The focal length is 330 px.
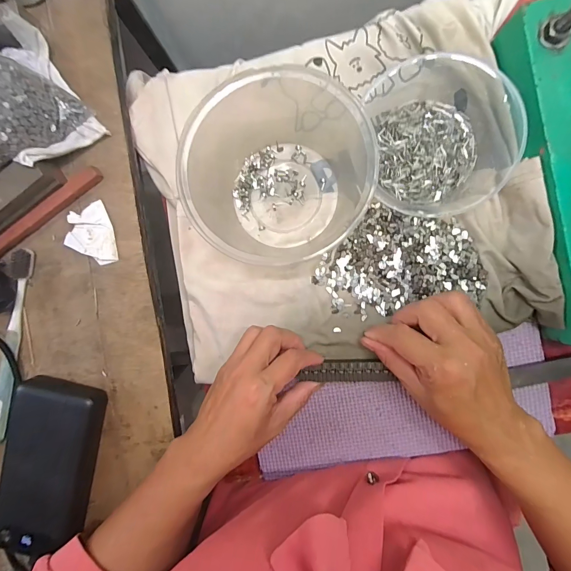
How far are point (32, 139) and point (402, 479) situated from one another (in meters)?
0.41

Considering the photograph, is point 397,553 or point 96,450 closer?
point 397,553

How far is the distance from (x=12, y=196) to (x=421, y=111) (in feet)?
1.16

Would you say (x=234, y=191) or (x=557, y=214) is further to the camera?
(x=234, y=191)

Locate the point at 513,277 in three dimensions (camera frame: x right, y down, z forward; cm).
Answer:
(19.4, -0.7, 29.0)

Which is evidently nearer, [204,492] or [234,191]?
[204,492]

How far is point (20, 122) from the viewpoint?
9.75 inches

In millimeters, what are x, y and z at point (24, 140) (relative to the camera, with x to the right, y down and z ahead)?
(-205, -114, 255)

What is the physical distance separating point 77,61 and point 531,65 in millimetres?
366

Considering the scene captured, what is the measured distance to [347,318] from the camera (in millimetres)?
310

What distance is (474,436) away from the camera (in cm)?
25.4

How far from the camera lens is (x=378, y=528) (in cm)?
22.5

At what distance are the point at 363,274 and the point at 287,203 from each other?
0.10 m

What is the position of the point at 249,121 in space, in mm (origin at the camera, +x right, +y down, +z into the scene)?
(-34, -154, 311)

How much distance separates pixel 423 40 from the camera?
0.29 meters

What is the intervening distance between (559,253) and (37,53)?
0.45 metres

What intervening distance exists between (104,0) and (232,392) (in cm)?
35.2

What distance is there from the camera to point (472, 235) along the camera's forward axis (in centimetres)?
29.1

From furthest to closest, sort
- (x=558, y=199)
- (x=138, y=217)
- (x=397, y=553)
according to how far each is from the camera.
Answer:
(x=138, y=217), (x=558, y=199), (x=397, y=553)

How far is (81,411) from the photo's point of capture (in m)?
0.28

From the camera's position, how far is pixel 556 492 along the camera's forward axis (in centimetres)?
24.7

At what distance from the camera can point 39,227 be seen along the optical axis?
29.9cm

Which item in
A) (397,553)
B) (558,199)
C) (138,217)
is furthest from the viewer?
(138,217)
